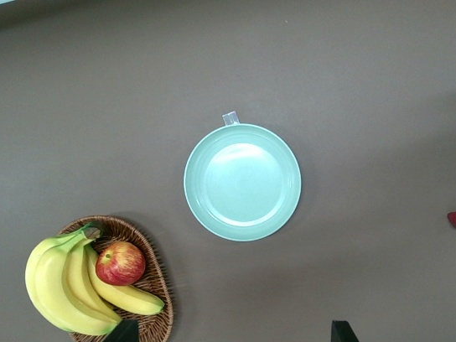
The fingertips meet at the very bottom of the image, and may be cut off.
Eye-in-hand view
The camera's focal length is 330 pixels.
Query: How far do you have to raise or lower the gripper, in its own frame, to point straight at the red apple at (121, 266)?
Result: 69 mm down
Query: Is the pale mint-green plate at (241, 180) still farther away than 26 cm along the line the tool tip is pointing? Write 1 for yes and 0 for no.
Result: 1
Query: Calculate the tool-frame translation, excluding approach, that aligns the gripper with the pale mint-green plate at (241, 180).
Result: 16 mm left, 69 mm up
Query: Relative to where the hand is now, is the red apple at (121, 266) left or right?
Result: left
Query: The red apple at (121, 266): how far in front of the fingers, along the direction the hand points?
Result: about 357 mm
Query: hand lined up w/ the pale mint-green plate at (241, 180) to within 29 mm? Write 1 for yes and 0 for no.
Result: 0
